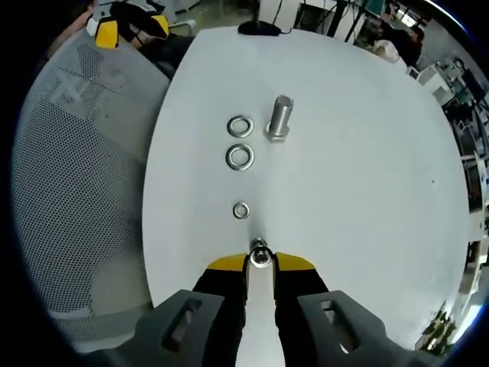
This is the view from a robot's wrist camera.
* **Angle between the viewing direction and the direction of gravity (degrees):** 14
